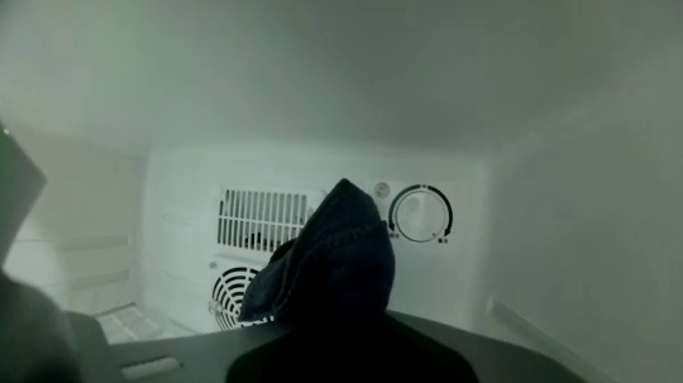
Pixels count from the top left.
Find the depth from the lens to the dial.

0.126 meters

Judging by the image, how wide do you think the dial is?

0.044 meters

